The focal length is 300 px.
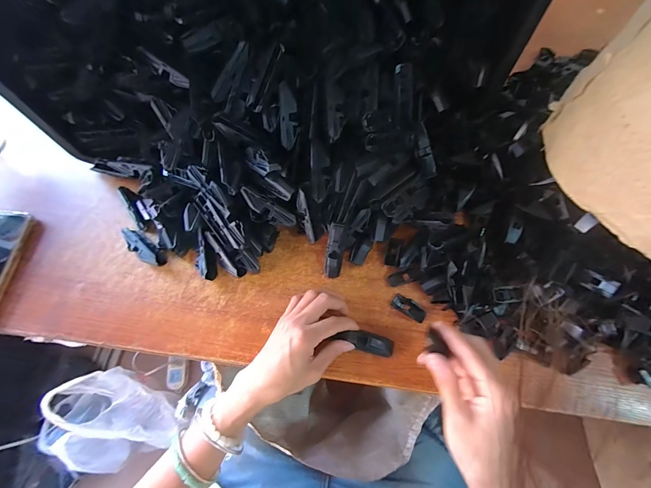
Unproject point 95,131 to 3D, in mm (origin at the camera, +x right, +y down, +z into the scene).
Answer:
(-313, -154, 411)

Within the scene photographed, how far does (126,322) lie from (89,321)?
0.045m

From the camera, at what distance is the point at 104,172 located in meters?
0.440

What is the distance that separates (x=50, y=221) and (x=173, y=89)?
0.266 metres

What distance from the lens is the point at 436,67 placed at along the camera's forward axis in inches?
14.51

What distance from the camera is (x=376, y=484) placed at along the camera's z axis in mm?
381

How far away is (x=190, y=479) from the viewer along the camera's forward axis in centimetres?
28.3

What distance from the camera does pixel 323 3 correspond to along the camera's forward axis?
0.345 meters

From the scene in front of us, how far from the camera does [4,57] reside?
332 millimetres

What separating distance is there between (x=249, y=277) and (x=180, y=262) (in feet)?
0.320

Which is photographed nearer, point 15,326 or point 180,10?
point 180,10

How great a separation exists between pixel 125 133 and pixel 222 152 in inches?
8.02

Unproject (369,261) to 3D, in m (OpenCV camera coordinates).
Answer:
(0.059, 0.023, 0.386)

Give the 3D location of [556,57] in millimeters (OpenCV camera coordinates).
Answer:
(394, -318, 495)

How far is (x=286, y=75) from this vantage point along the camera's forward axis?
0.340 meters

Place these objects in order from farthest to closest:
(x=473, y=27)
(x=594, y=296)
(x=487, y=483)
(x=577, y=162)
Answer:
1. (x=473, y=27)
2. (x=594, y=296)
3. (x=577, y=162)
4. (x=487, y=483)

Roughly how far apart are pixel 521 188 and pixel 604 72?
13.2cm

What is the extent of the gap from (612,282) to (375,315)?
25.8cm

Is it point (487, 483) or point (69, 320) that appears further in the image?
point (69, 320)

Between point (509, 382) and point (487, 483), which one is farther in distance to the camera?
point (509, 382)

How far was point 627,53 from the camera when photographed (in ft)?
0.792

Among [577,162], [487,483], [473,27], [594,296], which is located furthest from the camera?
[473,27]

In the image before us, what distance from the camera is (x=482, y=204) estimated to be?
0.385 metres
